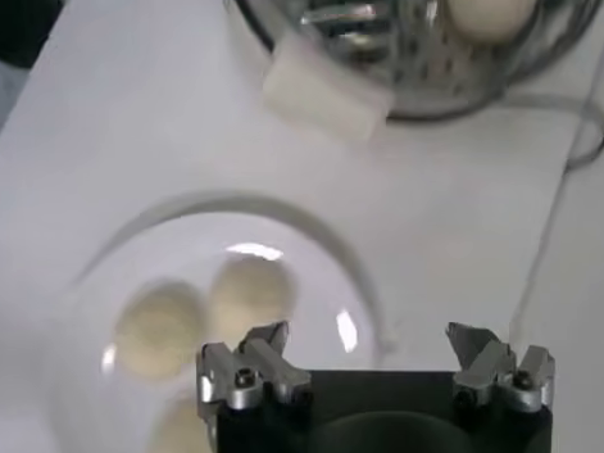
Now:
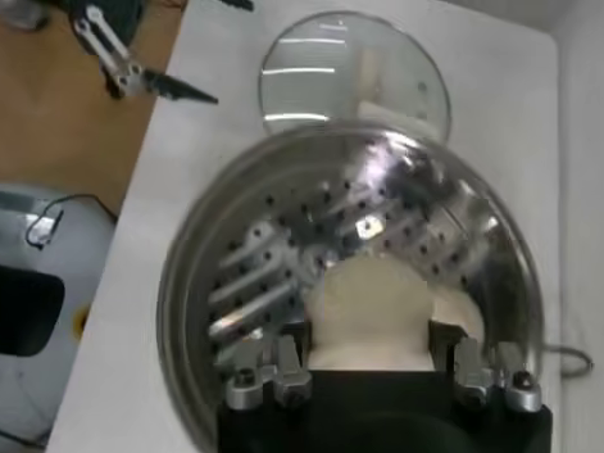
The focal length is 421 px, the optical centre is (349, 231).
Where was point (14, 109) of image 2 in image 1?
out of view
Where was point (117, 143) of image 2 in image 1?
out of view
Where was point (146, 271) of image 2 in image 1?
out of view
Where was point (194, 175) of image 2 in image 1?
out of view
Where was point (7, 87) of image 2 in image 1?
out of view
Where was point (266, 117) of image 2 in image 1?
out of view
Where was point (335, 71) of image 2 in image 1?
out of view
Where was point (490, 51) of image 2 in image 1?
out of view
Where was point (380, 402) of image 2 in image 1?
on the gripper
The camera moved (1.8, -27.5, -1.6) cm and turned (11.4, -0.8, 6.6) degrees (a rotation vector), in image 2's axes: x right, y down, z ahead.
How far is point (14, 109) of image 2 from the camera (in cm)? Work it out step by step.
Match in image 1: out of view, so can't triangulate
Depth by eye: about 126.6 cm
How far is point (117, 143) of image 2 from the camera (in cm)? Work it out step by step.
Match in image 1: out of view, so can't triangulate
Depth by eye: about 130.2 cm
